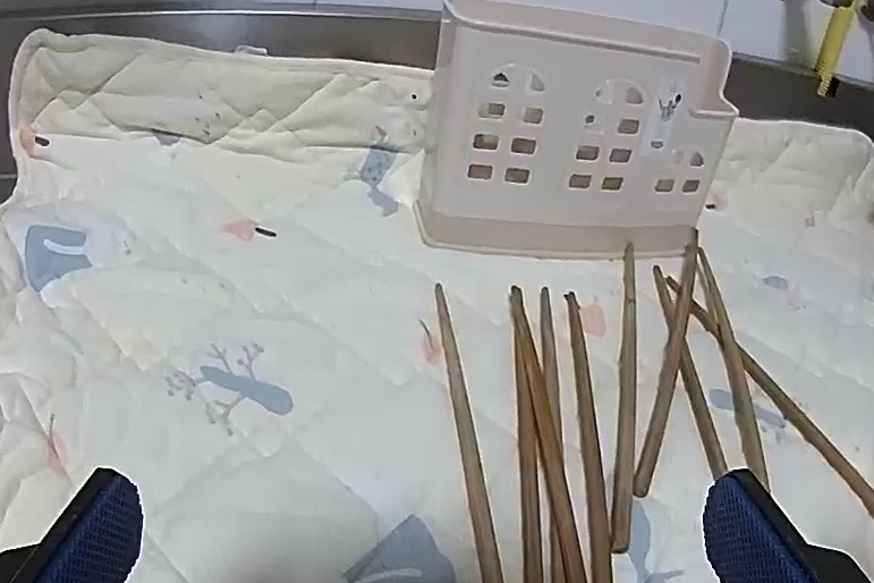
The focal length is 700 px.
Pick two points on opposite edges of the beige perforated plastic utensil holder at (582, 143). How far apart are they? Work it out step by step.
Real size: about 15.5 cm
Edges: (565, 255), (594, 14)
Apparent size = sqrt((594 - 565)^2 + (255 - 14)^2) = 243 px
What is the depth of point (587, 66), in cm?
36.6
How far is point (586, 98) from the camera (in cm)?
37.8
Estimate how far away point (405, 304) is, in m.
0.379
